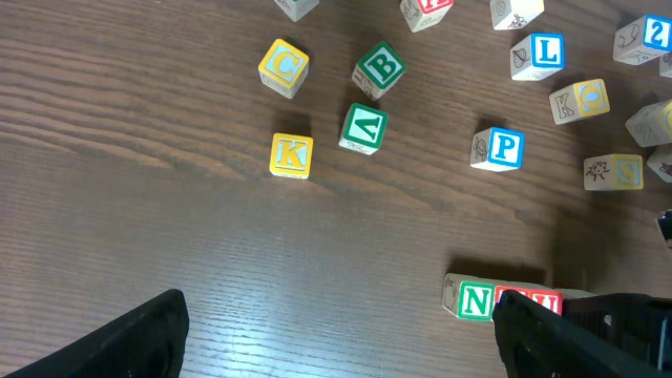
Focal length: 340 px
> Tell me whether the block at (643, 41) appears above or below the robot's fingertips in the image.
Above.
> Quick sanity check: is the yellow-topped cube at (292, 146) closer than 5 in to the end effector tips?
Nope.
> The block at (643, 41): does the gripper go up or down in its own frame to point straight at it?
Up.
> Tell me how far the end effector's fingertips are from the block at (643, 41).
About 37.8 cm.
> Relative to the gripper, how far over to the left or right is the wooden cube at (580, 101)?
Right 20.7 cm.
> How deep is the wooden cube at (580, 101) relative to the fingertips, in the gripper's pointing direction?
About 22.2 cm.
